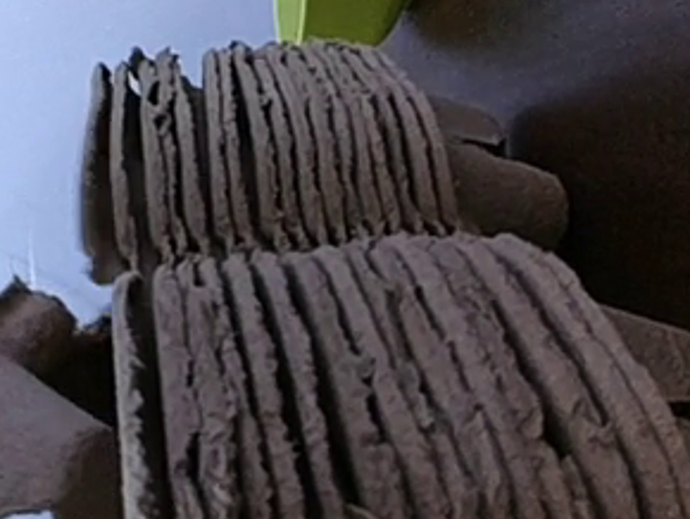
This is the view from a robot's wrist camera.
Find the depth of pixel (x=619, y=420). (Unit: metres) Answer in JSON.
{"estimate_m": 0.100}
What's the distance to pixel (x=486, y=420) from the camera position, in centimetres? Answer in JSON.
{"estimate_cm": 10.0}
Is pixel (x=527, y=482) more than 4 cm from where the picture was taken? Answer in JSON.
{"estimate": true}
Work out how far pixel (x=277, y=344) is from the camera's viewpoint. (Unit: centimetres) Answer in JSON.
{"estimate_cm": 10.8}
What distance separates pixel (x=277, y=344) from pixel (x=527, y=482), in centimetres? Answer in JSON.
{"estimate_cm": 3.8}
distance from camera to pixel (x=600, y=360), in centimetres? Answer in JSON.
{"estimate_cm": 10.6}
